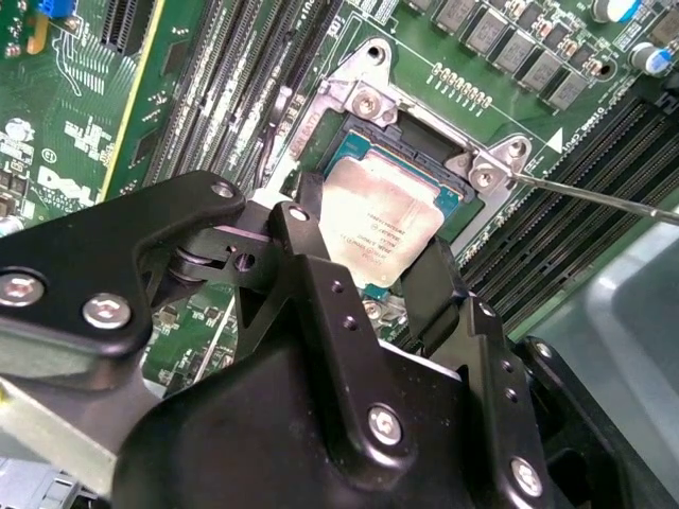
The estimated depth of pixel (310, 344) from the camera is 7.7cm.
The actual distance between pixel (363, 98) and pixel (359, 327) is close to 7.7cm.
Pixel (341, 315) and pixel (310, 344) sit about 0.8cm from each other.
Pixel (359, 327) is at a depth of 8.1cm.
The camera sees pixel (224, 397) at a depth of 6.3cm.
